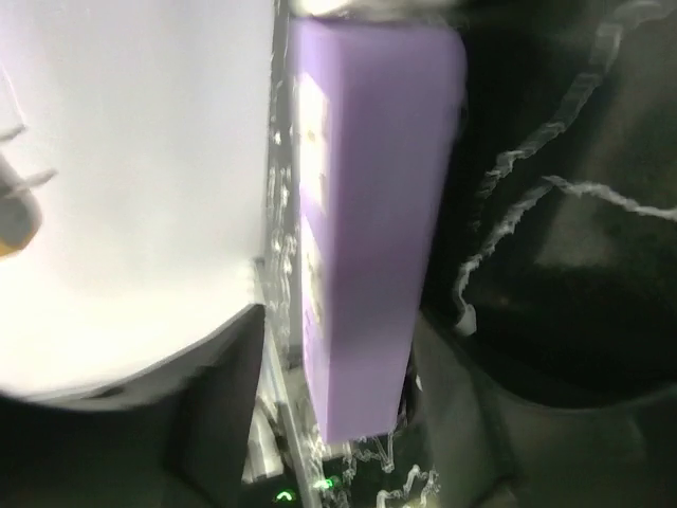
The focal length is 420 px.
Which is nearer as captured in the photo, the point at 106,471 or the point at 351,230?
the point at 106,471

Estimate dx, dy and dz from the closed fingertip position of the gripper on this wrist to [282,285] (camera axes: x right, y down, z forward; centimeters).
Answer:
(-5.6, 0.6, 25.3)

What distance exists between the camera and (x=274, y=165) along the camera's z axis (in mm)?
371

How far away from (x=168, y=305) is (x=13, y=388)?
304 mm

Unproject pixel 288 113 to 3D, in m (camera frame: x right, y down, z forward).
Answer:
(-0.040, -0.106, 0.302)

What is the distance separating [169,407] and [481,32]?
0.366 feet

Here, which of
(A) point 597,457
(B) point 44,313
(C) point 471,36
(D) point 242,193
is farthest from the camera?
(B) point 44,313

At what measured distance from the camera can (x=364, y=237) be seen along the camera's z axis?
0.11 meters

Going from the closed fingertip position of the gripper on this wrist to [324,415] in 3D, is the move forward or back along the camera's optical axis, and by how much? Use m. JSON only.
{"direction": "forward", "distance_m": 0.019}

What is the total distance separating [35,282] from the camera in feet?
1.68

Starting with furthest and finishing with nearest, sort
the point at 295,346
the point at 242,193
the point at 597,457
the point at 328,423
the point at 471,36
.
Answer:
the point at 242,193, the point at 295,346, the point at 328,423, the point at 471,36, the point at 597,457

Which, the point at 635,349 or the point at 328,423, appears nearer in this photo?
the point at 635,349

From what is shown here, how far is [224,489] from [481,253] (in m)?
0.09

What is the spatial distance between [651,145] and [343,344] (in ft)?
0.32

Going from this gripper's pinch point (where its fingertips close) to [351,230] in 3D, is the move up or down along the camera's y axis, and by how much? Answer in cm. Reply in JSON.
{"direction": "up", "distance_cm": 2.7}

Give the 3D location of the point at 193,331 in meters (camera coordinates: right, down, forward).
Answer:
(-0.252, 0.123, 0.695)

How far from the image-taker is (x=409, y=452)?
177 mm

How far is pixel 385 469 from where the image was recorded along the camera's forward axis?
0.21 m

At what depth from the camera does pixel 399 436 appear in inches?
7.30

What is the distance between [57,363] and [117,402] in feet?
2.39

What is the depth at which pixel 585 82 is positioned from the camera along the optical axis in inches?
3.18

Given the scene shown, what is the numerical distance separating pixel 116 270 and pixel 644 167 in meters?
0.58

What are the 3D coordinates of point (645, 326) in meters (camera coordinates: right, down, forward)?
(0.056, 0.013, 0.075)

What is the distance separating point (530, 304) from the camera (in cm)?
10.2

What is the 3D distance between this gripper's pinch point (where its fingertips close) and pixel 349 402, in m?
0.04

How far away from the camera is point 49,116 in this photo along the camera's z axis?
1.221ft
